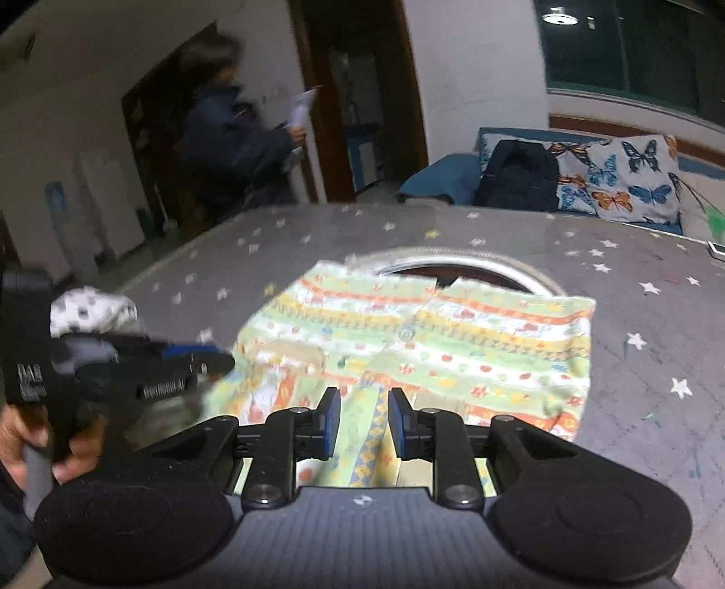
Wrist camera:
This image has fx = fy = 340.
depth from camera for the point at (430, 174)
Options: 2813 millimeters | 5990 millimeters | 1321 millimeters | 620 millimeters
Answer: 1321 millimeters
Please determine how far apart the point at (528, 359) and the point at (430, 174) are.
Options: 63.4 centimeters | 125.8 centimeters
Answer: 125.8 centimeters
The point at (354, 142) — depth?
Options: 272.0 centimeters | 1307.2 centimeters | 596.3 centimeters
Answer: 272.0 centimeters
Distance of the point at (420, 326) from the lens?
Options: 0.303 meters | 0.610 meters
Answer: 0.303 meters
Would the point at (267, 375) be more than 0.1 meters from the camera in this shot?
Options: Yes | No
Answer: Yes
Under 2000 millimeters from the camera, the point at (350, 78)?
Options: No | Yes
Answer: No
